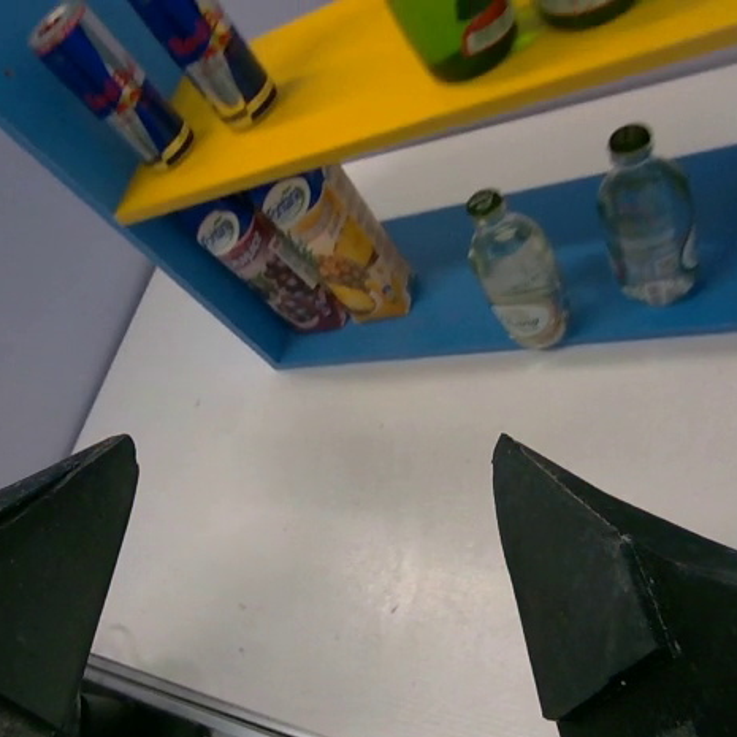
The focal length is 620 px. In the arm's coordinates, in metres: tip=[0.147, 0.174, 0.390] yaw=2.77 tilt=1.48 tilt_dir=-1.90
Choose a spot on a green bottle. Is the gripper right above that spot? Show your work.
Green bottle: at (458, 38)
Spot straight below the gripper: (611, 677)
Offset right in the image ≈ 0.039 m, ignoring height (the point only appears left of the landing spot because of the viewpoint)
Offset up in the image ≈ 0.299 m
Image right, in the arm's axes = (cos(yaw), sin(yaw)) = (cos(2.77), sin(2.77)) = (-0.932, 0.363)
Image up, in the arm's axes = (-sin(yaw), cos(yaw)) = (-0.363, -0.932)
Move = offset right × image right + offset up × image up = 0.039 × (-0.932, 0.363) + 0.299 × (-0.363, -0.932) = (-0.145, -0.265) m
Target = tip + move = (0.147, 0.174) + (-0.145, -0.265) = (0.002, -0.091) m
Distance to move = √((-0.145)² + (-0.265)²) = 0.302 m
Lined up (within 0.02 m)? 0.302 ≥ 0.02, so no
